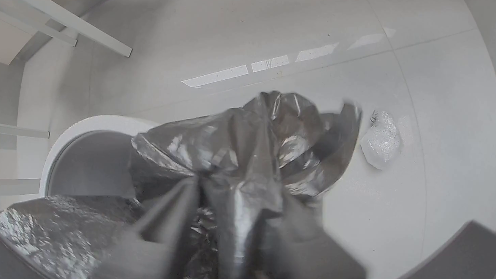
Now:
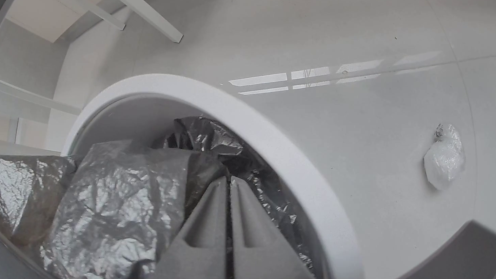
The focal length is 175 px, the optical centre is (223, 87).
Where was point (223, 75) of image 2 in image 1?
[172, 84]
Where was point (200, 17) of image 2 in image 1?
[147, 29]
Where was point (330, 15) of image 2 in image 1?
[265, 18]
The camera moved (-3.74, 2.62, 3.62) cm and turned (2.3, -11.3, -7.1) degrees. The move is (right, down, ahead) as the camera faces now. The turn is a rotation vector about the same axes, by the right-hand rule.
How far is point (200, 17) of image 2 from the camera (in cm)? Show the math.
Same point in image 1: (147, 29)
Lens distortion: too large to triangulate
Estimated depth ≈ 45.3 cm
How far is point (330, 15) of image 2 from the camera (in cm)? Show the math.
Same point in image 1: (265, 18)
Lens distortion: too large to triangulate
Estimated depth ≈ 31.0 cm
